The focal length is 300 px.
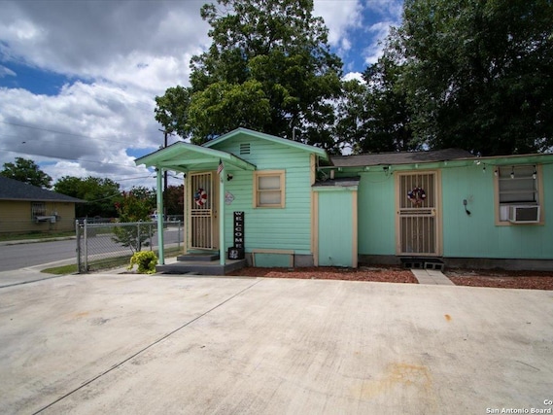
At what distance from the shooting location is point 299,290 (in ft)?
18.0

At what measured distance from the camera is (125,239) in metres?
9.84

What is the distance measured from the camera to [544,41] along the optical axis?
33.9 feet

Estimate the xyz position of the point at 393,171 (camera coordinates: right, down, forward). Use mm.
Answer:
(3228, -996, 8123)

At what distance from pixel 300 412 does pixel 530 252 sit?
25.6 feet

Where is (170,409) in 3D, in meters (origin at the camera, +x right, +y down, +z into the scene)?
(-0.80, 1.54, 2.30)

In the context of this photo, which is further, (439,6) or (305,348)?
(439,6)

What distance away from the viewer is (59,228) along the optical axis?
2765cm

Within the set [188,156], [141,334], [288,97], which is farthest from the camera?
[288,97]

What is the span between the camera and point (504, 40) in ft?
34.8

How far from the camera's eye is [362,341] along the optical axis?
328 centimetres

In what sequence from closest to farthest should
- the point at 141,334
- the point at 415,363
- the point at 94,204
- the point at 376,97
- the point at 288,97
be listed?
the point at 415,363 < the point at 141,334 < the point at 288,97 < the point at 376,97 < the point at 94,204

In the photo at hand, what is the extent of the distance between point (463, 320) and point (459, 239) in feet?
14.7

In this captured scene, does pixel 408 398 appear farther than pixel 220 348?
No

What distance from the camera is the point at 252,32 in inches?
679

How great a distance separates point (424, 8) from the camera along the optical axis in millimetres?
11822

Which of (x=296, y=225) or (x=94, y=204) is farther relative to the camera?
(x=94, y=204)

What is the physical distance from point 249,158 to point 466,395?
7.13 meters

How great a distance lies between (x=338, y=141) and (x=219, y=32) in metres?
9.66

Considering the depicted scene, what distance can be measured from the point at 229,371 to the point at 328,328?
1.41 m

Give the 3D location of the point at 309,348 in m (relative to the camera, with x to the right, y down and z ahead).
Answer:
(0.36, 1.50, 3.18)

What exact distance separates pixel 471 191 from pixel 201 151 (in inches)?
271

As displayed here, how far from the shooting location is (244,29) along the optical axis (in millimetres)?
16985
